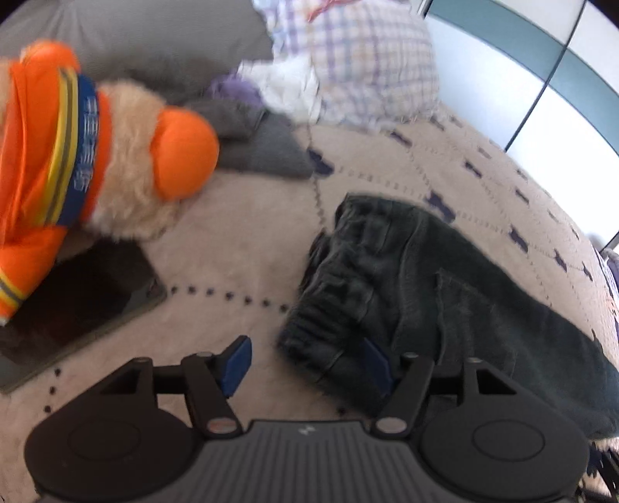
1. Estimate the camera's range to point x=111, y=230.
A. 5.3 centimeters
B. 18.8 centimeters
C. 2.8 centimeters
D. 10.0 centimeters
B. 18.8 centimeters
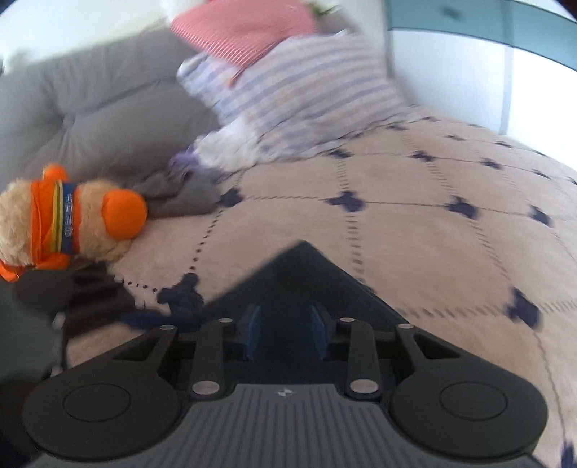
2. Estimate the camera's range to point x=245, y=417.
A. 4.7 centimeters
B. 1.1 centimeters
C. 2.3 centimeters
A. 4.7 centimeters
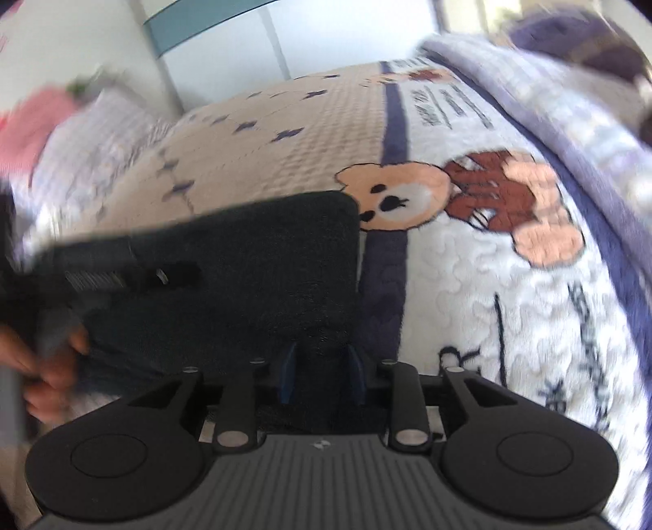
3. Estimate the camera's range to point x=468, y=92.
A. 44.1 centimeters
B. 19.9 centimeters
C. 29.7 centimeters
A. 44.1 centimeters
